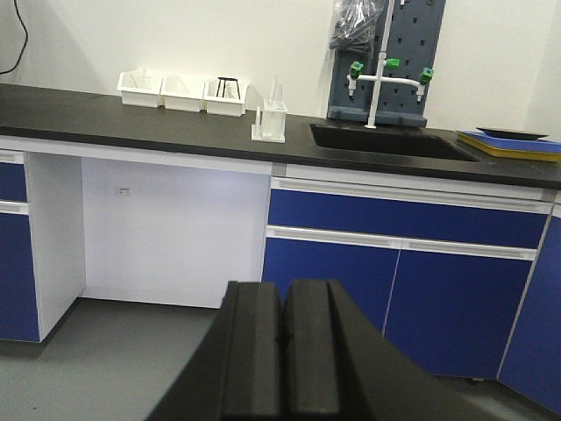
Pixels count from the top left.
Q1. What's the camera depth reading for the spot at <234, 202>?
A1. 5 feet

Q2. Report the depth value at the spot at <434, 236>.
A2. 4 feet

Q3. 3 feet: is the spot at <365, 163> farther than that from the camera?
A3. Yes

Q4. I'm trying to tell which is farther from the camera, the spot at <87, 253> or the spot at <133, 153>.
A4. The spot at <87, 253>

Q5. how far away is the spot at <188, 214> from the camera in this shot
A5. 5 feet

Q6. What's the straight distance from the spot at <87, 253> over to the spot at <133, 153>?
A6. 2 feet

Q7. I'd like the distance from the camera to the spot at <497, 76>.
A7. 6 feet

